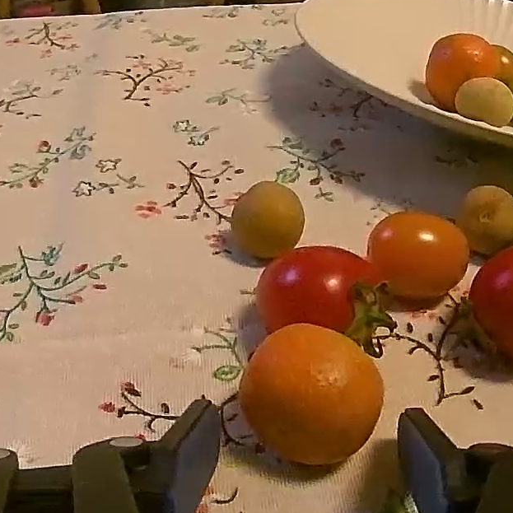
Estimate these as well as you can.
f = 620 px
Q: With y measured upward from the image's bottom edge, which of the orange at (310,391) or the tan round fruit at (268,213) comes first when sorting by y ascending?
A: the orange
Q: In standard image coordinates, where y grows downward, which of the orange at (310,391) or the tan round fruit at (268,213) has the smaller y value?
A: the tan round fruit
